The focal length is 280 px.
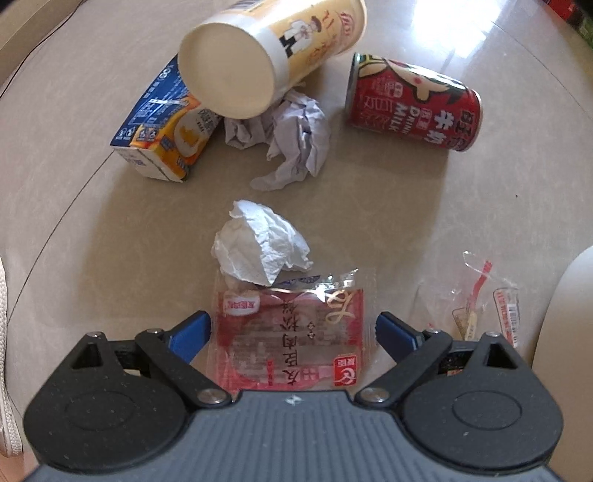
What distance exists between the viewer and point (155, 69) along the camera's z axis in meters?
0.183

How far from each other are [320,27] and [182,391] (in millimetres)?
162

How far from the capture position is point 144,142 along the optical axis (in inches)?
4.85

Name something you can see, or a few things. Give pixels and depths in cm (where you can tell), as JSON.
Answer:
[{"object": "red snack wrapper", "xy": [288, 333], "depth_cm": 13.7}, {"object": "white curved wall", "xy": [567, 304]}, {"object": "crumpled white tissue", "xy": [258, 241], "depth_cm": 12.2}, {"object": "tall yellow cup", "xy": [266, 51], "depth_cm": 8.8}, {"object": "red milk can", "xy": [411, 104], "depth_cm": 12.9}, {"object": "greyish crumpled paper", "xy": [292, 138], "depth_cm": 13.2}]

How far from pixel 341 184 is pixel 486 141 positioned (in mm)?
133

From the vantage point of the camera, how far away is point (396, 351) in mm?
106

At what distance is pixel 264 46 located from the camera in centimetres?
8.7

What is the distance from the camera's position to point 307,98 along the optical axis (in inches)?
5.69

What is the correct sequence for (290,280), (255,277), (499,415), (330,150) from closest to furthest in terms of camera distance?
(499,415), (255,277), (290,280), (330,150)

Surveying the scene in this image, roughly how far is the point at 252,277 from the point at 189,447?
0.088 meters

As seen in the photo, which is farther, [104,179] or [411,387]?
[104,179]

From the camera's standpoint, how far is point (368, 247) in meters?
0.154

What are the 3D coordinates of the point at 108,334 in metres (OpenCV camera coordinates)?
(-0.124, 0.056, 0.146)

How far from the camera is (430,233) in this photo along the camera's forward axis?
0.155 meters

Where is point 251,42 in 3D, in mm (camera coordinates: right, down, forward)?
(-17, -83, 86)

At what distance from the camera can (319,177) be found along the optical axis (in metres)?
0.162

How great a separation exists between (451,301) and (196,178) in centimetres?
17.7

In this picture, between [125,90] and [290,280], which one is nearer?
[290,280]
